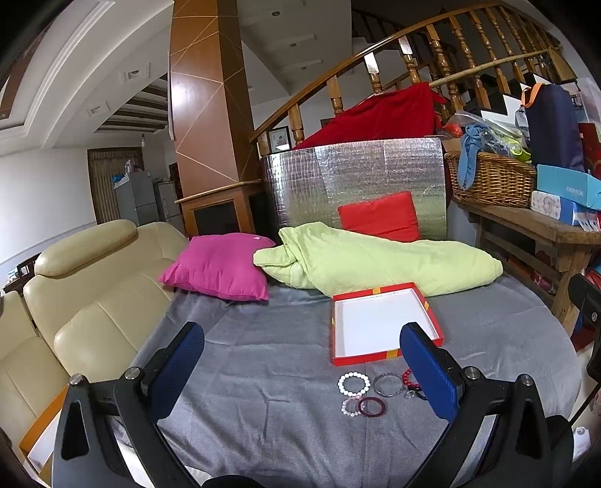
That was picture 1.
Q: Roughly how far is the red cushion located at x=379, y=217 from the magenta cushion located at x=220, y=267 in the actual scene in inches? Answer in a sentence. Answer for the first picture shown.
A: The Euclidean distance from the red cushion located at x=379, y=217 to the magenta cushion located at x=220, y=267 measures 32.1in.
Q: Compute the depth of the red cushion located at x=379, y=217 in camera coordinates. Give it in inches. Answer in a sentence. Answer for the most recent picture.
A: From where the picture was taken, the red cushion located at x=379, y=217 is about 44.6in away.
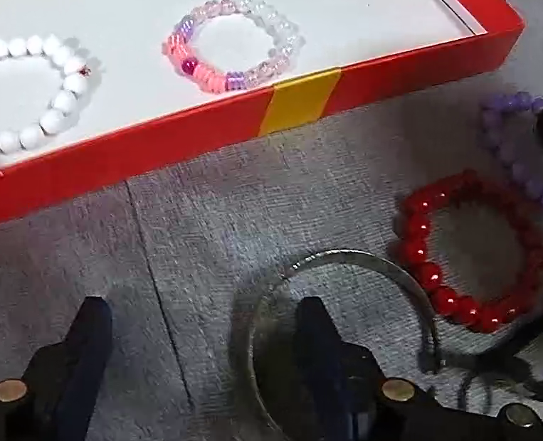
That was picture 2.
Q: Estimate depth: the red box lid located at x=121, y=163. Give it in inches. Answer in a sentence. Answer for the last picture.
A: In camera coordinates, the red box lid located at x=121, y=163 has a depth of 5.2in.
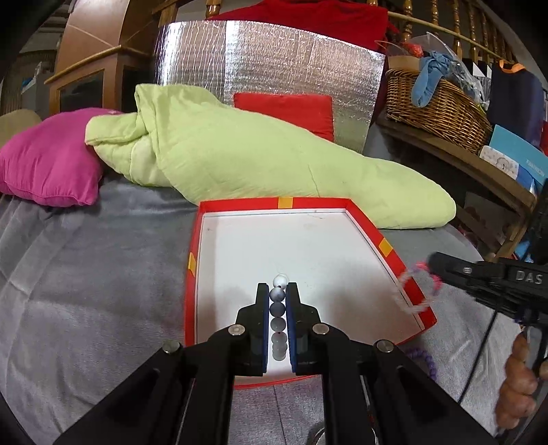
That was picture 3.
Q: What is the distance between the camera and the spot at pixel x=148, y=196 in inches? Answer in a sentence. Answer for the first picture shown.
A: Relative to the camera, the spot at pixel x=148, y=196 sits at a depth of 134.5in.
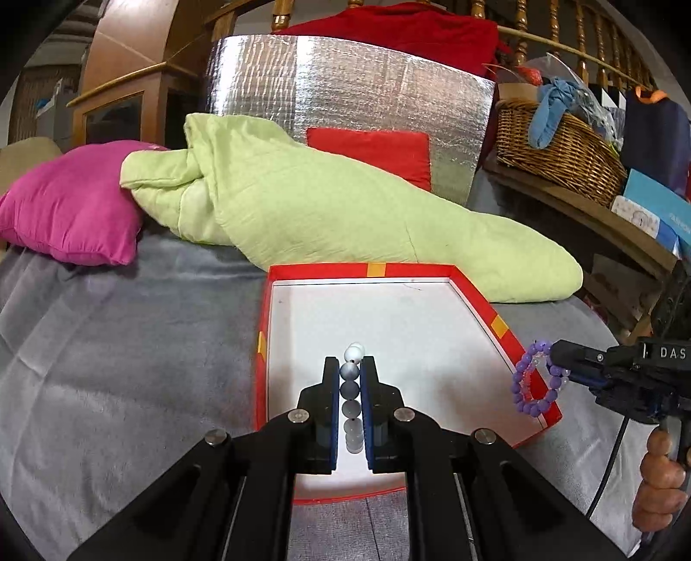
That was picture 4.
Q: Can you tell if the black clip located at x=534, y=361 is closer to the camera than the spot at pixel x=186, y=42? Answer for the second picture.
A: yes
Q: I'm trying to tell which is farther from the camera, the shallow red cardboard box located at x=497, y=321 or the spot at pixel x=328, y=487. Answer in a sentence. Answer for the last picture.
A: Between the shallow red cardboard box located at x=497, y=321 and the spot at pixel x=328, y=487, the one lying at greater depth is the shallow red cardboard box located at x=497, y=321.
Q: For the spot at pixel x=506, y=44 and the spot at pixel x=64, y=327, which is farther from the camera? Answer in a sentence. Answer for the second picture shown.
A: Comparing how far the spot at pixel x=506, y=44 and the spot at pixel x=64, y=327 are from the camera, the farther is the spot at pixel x=506, y=44.
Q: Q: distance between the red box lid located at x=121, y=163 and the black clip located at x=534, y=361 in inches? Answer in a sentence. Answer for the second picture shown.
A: In the real scene, the red box lid located at x=121, y=163 and the black clip located at x=534, y=361 are separated by 6.3in, point to point.
